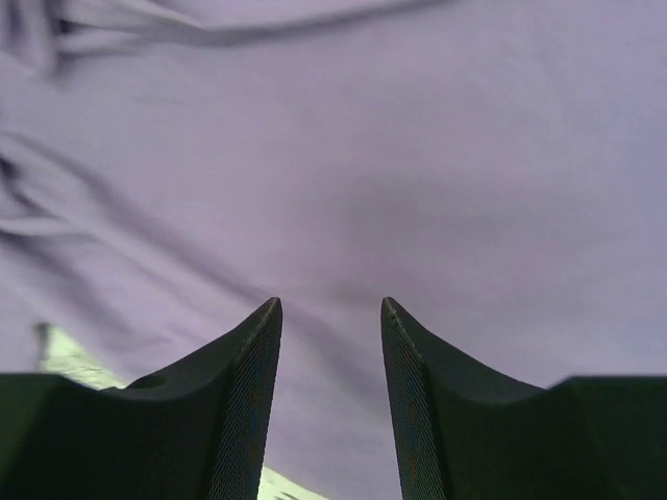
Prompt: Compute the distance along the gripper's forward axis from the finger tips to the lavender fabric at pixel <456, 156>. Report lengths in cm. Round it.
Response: It's 8 cm.

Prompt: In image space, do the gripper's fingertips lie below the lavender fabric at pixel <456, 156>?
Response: Yes.

